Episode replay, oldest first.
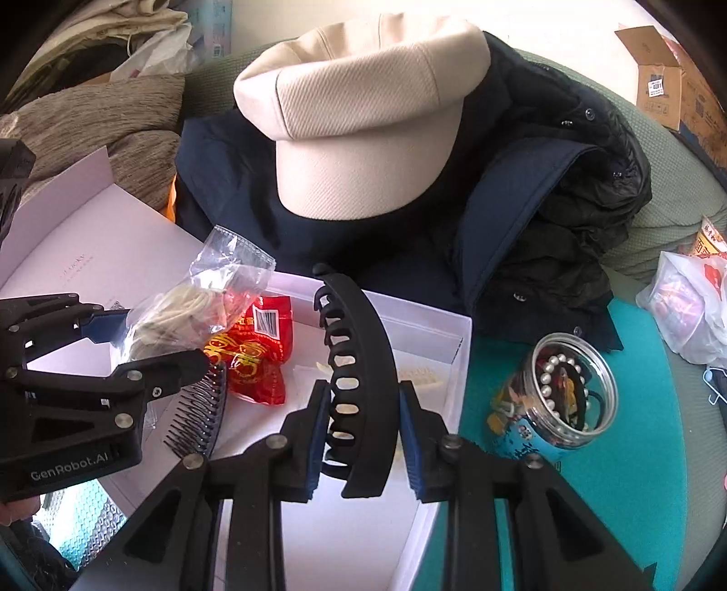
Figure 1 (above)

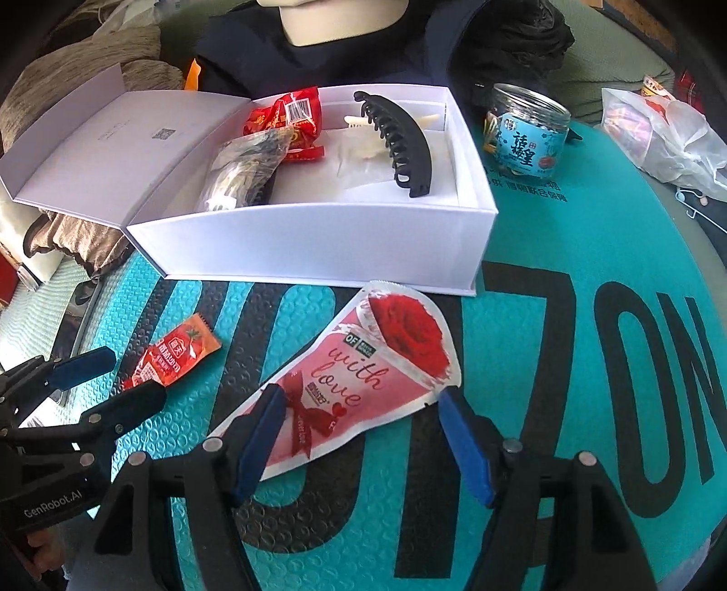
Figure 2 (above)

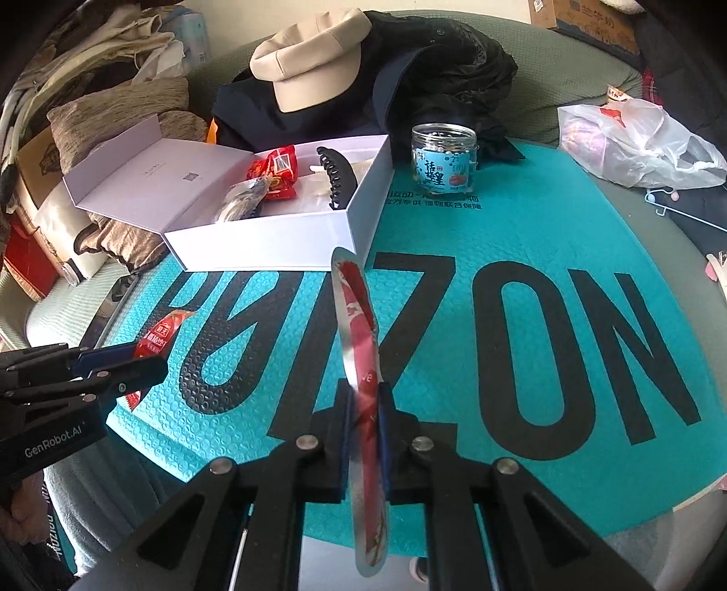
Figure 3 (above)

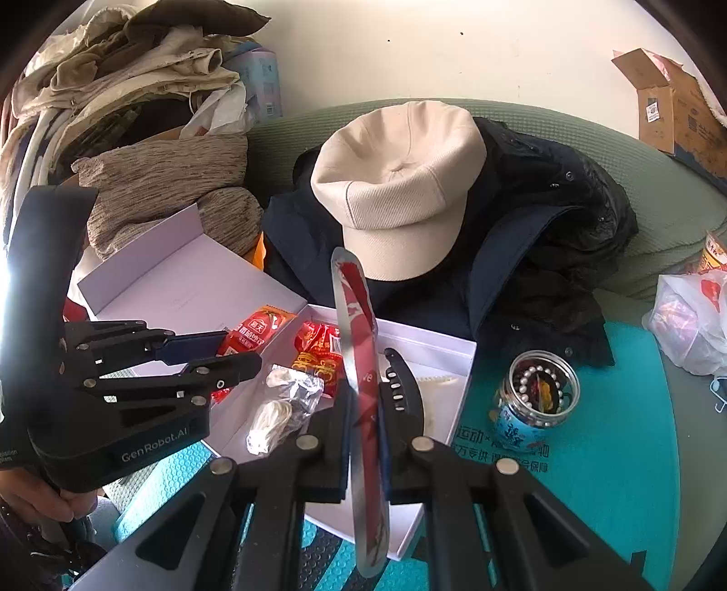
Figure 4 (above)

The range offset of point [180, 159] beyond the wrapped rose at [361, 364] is 23.7 cm.
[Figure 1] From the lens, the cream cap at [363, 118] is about 11.8 cm away.
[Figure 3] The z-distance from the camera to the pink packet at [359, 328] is 12.3 cm.
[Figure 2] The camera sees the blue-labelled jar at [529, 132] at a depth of 15.5 cm.
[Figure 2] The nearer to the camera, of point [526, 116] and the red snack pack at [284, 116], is point [526, 116].
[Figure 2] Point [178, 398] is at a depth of 12.7 cm.
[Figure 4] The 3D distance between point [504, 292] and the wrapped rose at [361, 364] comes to 23.7 cm.
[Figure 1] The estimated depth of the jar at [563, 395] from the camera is 13.7 cm.
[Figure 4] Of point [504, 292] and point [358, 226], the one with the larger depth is point [504, 292].
